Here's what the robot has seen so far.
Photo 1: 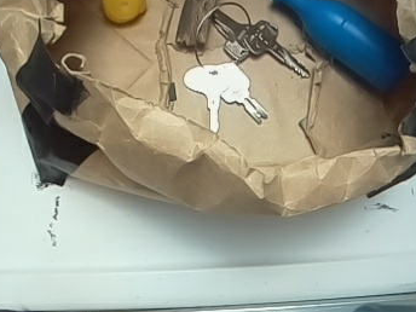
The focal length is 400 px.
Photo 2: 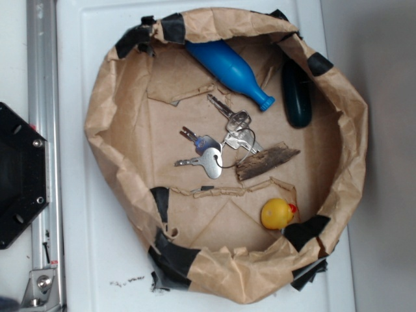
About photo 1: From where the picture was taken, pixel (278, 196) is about eighteen centimetres away.
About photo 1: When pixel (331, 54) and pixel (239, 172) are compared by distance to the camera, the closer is pixel (239, 172).
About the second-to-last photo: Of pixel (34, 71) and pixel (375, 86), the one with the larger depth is pixel (375, 86).
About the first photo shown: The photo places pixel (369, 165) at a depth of nineteen centimetres.
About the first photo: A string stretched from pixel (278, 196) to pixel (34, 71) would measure thirteen centimetres.
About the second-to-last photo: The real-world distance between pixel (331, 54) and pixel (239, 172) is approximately sixteen centimetres.
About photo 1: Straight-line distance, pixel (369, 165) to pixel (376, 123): eleven centimetres.
